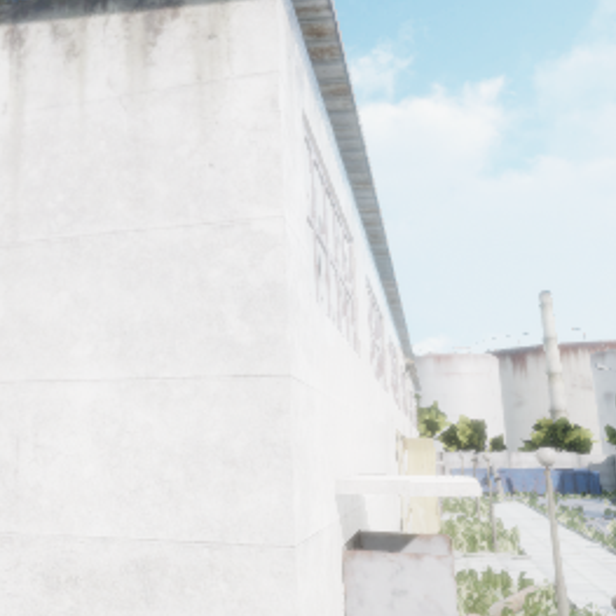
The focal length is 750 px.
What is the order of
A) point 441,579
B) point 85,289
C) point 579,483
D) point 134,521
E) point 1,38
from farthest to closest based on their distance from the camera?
1. point 579,483
2. point 441,579
3. point 1,38
4. point 85,289
5. point 134,521

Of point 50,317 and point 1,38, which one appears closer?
point 50,317

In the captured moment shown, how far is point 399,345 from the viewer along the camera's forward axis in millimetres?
32229

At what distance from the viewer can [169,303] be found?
21.5 ft

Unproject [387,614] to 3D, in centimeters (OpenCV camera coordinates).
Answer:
(77, 332, 874)

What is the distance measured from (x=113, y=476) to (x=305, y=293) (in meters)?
2.56

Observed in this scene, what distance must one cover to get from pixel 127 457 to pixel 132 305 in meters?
1.33

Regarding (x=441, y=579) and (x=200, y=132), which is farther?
(x=441, y=579)

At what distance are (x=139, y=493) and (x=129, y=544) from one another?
423mm

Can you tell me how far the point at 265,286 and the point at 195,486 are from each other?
176 centimetres

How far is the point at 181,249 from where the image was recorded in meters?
6.62

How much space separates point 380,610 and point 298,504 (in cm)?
306

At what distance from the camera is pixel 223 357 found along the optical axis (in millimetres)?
6387

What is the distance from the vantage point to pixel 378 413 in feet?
54.6

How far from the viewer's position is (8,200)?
6.99m

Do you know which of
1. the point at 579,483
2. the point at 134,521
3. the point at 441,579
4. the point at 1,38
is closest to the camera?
the point at 134,521

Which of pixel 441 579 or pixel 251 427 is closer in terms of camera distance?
pixel 251 427

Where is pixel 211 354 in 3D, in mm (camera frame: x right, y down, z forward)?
(-854, 389, 6408)

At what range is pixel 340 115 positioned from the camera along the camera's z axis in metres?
10.8

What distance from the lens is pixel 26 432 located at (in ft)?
21.4

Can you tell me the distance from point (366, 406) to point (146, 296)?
7.77 metres

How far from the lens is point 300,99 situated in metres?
8.13

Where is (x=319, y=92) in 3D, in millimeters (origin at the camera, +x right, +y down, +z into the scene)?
(94, -2861, 9967)
